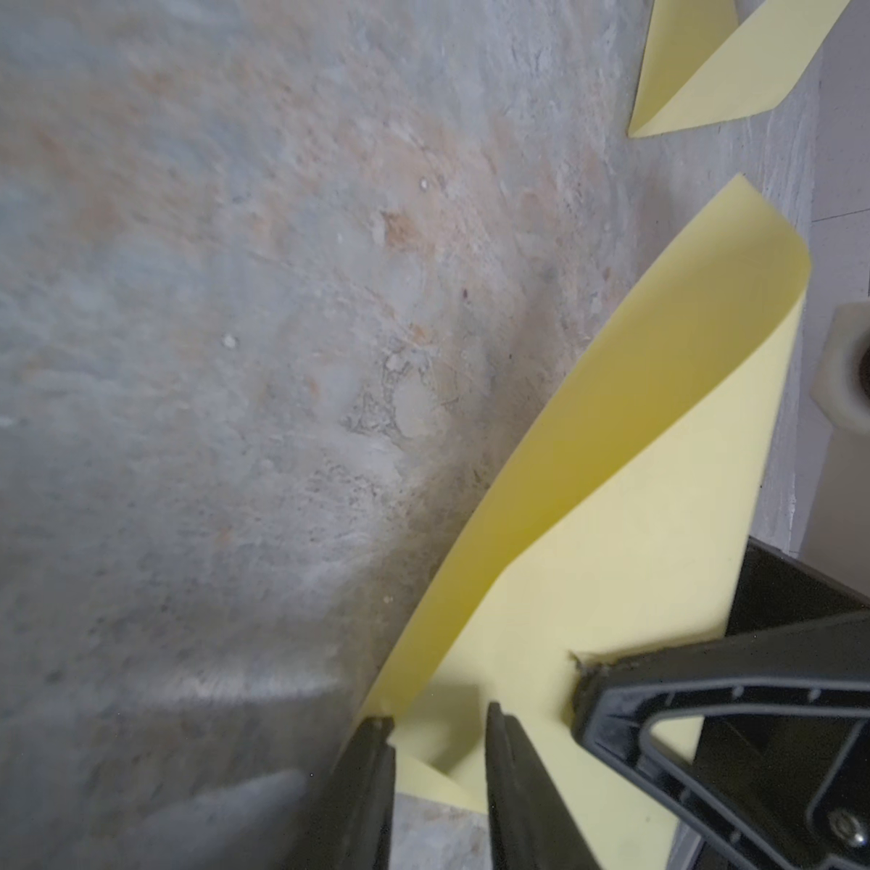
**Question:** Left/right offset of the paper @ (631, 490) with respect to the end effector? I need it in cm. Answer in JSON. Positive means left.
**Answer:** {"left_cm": -3.9}

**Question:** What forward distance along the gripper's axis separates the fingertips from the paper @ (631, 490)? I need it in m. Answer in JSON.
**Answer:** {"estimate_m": 0.024}

